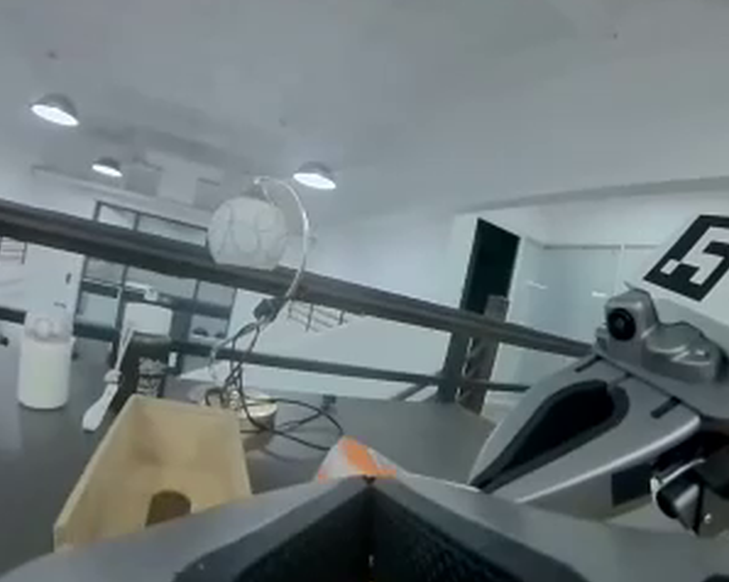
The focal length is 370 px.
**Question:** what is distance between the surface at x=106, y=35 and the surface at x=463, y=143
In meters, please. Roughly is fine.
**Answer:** 4.2 metres

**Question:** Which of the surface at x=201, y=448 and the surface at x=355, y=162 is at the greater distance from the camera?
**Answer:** the surface at x=355, y=162

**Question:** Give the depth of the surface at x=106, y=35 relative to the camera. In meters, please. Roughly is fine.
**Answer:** 3.1 metres

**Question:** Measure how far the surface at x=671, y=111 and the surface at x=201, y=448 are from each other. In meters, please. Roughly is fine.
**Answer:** 3.4 metres

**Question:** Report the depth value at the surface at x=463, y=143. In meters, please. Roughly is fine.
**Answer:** 3.9 metres

